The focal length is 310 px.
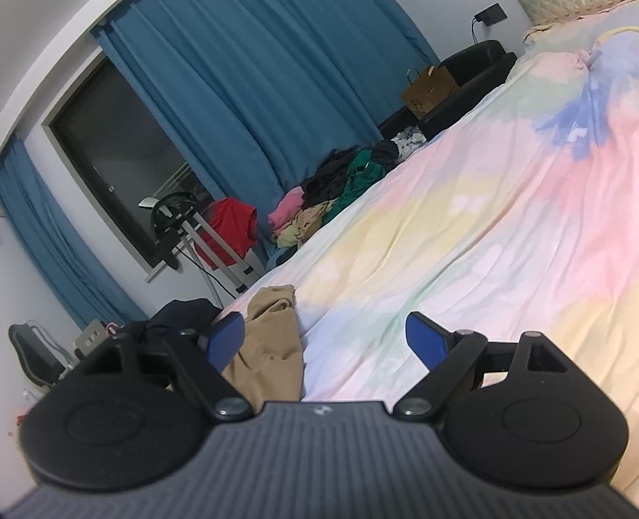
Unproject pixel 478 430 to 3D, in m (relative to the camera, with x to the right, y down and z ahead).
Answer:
(0.031, 0.034, 0.049)

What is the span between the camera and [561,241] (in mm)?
266

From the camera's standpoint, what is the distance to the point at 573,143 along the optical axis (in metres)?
0.34

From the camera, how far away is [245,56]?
1.52 metres

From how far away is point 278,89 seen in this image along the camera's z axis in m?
1.62

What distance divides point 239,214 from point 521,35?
177.6 cm

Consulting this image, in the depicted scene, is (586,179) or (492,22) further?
(492,22)

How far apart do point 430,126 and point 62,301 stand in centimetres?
282.6

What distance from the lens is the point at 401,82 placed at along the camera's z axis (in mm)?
1673

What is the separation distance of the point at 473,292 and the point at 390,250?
21.8 centimetres

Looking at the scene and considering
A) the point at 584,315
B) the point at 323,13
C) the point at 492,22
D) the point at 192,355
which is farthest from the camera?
the point at 323,13

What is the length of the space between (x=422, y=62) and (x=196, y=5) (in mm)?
1527

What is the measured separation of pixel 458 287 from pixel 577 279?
0.15 m

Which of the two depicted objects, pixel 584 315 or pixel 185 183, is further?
pixel 185 183

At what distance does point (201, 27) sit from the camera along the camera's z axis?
4.685ft

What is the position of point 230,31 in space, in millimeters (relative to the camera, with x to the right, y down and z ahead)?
(-549, -1368, 1457)

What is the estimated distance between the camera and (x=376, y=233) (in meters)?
0.60

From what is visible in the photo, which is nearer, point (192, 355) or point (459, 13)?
point (192, 355)

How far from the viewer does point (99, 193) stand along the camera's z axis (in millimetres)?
1985

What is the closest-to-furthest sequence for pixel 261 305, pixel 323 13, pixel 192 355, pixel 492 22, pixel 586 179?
pixel 192 355 → pixel 586 179 → pixel 261 305 → pixel 492 22 → pixel 323 13

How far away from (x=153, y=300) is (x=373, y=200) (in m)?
2.14

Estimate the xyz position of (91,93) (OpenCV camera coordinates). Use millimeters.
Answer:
(-1812, -1281, 1701)

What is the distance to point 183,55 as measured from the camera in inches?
58.57
